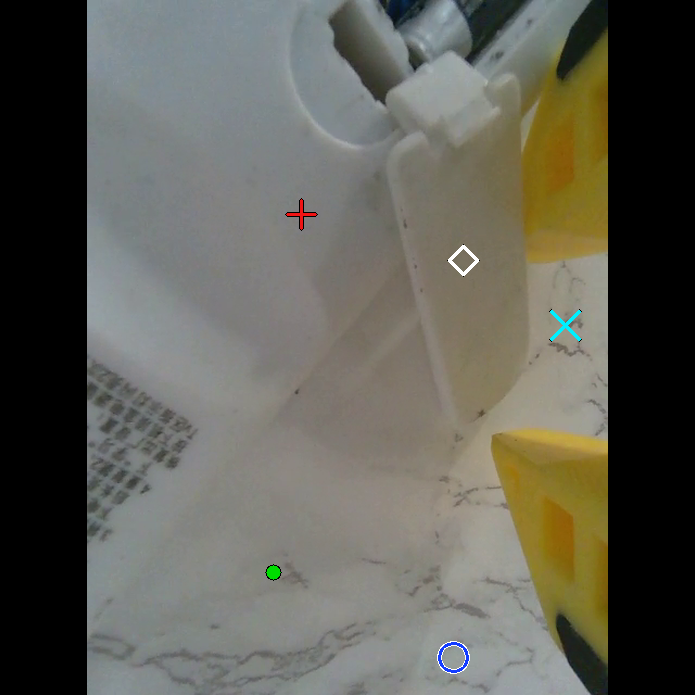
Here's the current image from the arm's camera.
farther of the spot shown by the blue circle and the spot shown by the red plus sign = the spot shown by the blue circle
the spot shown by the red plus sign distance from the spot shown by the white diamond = 0.03 meters
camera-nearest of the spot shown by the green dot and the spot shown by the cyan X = the spot shown by the green dot
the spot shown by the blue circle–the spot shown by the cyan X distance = 0.09 meters
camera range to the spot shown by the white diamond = 0.07 meters
